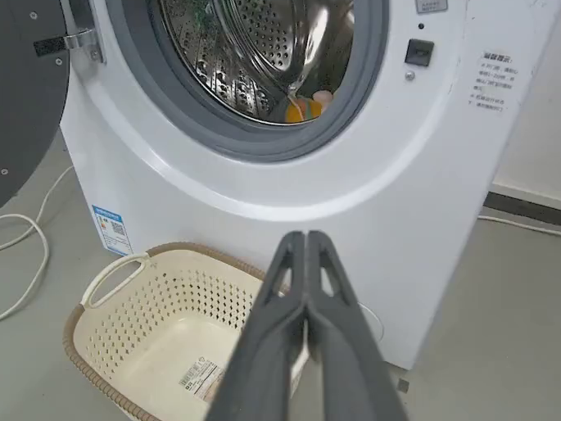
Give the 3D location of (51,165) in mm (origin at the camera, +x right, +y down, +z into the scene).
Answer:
(-627, -124, 1115)

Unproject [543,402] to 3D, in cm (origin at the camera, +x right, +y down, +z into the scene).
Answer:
(40.9, 29.9, 58.9)

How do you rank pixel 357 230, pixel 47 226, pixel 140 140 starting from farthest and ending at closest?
1. pixel 47 226
2. pixel 140 140
3. pixel 357 230

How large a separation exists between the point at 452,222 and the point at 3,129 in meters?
0.529

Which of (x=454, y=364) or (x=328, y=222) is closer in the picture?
(x=328, y=222)

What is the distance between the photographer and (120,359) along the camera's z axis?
2.005 feet

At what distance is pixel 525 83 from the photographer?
1.054ft

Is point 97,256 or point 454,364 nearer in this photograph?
point 454,364

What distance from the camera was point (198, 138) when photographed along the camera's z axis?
54.9 centimetres

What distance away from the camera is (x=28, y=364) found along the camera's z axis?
2.094 ft

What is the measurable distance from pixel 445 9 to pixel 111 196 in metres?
0.568

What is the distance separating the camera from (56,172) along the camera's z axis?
3.557 feet

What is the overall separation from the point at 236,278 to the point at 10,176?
1.081 ft

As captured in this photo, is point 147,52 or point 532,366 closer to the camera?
point 147,52

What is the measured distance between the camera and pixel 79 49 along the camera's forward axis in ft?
1.770

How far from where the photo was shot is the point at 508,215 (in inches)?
37.10

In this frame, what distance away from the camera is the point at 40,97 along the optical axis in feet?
1.649

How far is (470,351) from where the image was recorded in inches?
26.07

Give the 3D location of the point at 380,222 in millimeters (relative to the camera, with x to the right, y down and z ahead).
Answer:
(117, 14, 465)

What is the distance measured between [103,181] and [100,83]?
16.9 cm

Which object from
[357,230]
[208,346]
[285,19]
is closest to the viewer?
[357,230]

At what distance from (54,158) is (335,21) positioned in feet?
2.815

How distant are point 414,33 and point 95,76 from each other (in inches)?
16.96
